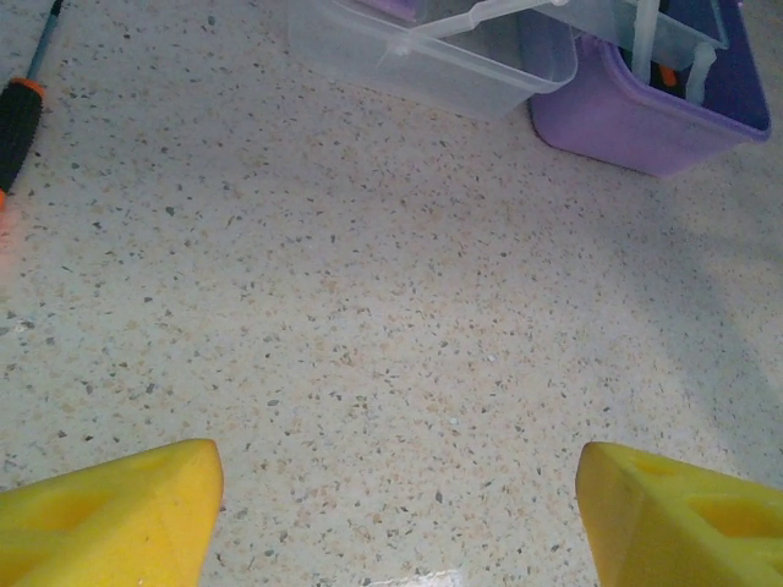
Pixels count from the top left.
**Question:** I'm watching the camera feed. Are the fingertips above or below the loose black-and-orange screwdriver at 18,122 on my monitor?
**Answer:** Below.

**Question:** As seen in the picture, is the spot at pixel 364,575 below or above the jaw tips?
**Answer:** Below.

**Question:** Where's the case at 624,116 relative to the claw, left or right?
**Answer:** Right.

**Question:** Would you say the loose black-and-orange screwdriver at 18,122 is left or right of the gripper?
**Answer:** Left.

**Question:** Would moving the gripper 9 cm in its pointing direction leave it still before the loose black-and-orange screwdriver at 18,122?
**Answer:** Yep.

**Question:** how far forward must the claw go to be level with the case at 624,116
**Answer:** 23.2 cm.

